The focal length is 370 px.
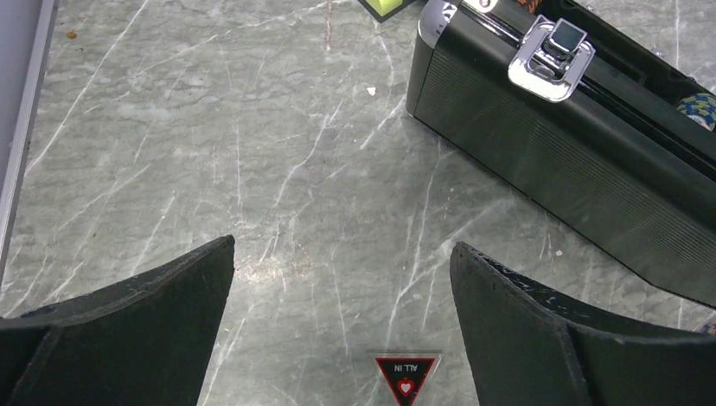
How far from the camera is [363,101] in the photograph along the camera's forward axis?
15.65 inches

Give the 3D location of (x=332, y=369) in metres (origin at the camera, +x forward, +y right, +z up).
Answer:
(0.327, -0.022, -0.146)

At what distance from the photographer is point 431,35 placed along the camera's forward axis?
172mm

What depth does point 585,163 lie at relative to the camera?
0.189 meters

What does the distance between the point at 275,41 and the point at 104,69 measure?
0.173m

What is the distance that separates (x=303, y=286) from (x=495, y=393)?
10.10 inches

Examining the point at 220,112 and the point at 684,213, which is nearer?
the point at 684,213

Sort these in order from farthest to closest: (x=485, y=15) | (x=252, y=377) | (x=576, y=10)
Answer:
(x=576, y=10) → (x=252, y=377) → (x=485, y=15)

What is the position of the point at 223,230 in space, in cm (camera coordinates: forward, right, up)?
(34.5, -12.5, -2.6)

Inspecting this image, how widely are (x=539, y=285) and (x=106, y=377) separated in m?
0.101

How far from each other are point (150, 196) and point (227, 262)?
0.810 feet

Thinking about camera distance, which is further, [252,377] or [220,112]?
[220,112]

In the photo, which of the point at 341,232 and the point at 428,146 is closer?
the point at 341,232

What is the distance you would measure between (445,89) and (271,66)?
0.768ft

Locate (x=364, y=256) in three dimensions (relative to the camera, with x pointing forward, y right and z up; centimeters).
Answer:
(35.6, 0.6, -5.1)

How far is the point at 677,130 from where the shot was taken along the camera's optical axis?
15.5 centimetres

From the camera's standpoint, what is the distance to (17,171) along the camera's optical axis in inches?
13.37

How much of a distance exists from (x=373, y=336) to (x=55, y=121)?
0.361 m

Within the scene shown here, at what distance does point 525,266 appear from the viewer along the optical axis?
0.375 m

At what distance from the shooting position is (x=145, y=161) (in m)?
0.351

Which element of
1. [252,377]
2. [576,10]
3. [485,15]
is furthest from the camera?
[576,10]

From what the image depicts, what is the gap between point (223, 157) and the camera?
0.362 meters

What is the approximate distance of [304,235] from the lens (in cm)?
35.4
